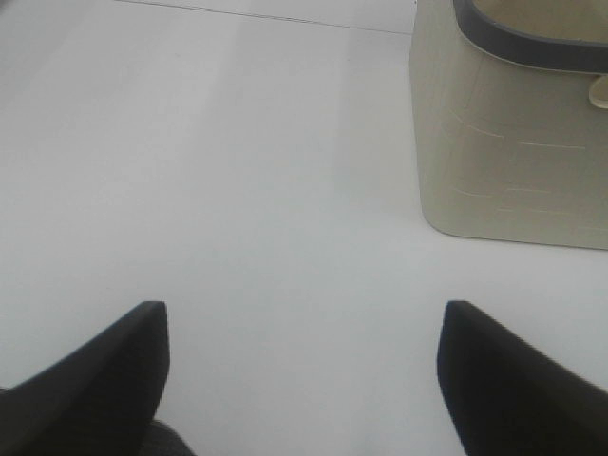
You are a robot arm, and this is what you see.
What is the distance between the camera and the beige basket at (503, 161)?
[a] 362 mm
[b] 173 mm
a

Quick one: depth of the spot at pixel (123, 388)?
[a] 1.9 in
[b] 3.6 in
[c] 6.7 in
b

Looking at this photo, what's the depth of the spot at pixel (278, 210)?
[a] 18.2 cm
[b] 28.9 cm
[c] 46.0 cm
c

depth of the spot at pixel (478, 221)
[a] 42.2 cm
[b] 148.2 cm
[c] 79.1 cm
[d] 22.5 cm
a

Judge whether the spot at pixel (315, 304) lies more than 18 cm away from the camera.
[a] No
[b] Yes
b

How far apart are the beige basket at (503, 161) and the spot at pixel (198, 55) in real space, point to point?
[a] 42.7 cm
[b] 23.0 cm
a

